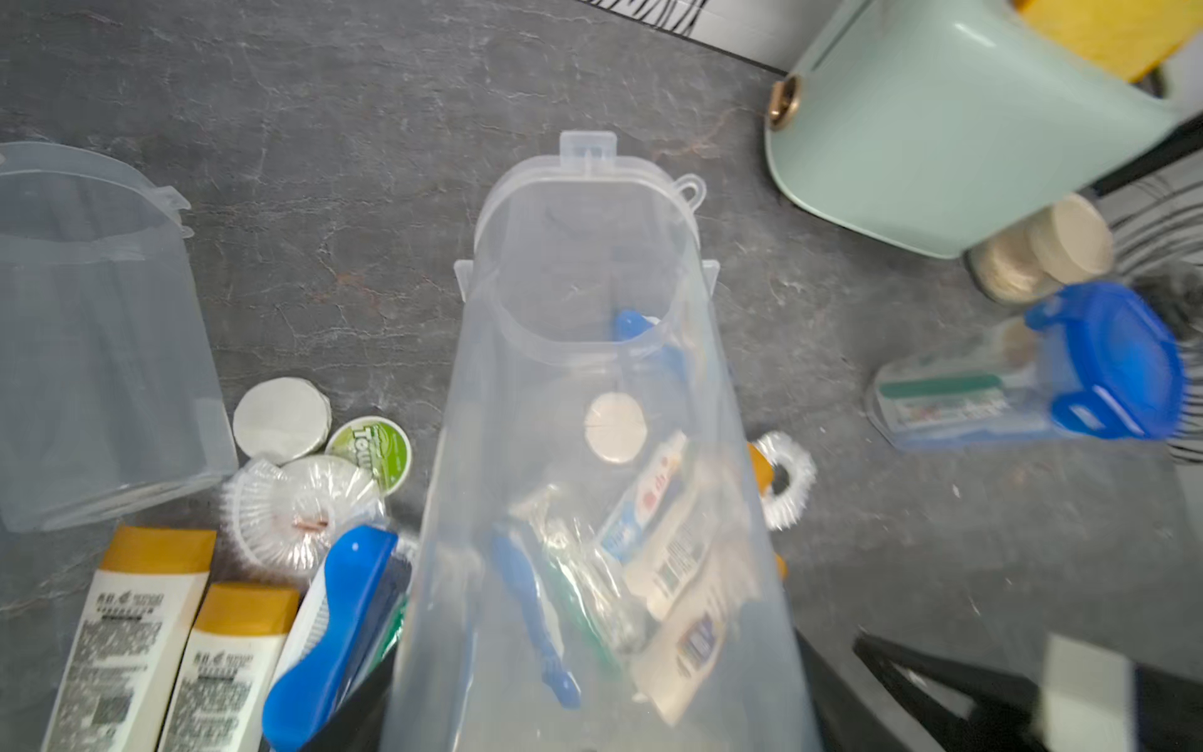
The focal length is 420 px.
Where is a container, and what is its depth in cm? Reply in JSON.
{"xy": [114, 440], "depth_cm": 17.2}
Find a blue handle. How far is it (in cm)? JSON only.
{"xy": [298, 706], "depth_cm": 6.4}
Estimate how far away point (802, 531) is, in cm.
31.9
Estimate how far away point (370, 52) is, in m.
0.310
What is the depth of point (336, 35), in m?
0.306
